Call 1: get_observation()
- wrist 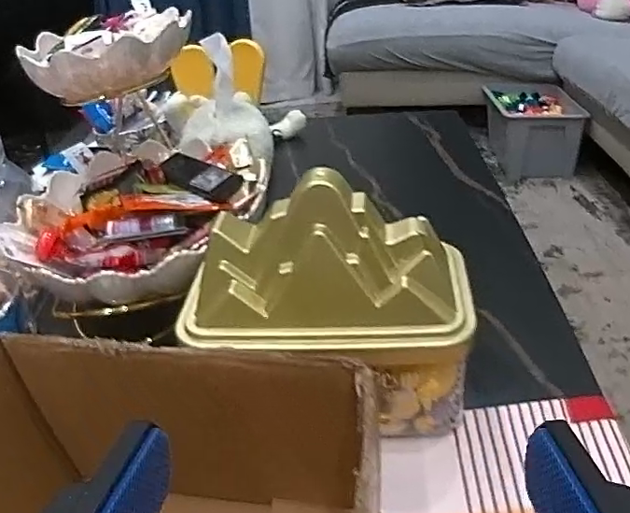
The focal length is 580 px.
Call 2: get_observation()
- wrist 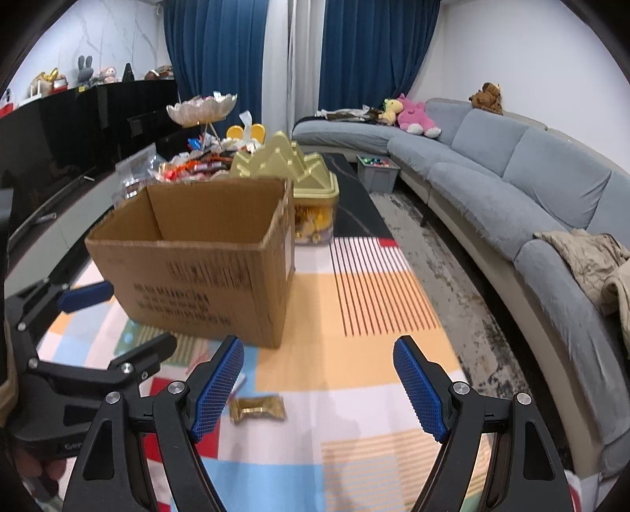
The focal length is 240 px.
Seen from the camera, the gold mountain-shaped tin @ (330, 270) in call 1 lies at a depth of 37 cm.
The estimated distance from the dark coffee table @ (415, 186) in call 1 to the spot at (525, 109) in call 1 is 102 cm.
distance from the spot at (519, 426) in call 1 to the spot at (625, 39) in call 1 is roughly 161 cm
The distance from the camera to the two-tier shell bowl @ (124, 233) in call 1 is 49 cm.
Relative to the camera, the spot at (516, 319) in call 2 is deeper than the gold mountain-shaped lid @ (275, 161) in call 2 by 26 cm.
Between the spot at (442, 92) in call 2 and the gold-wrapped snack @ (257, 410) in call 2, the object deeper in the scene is the spot at (442, 92) in call 2.
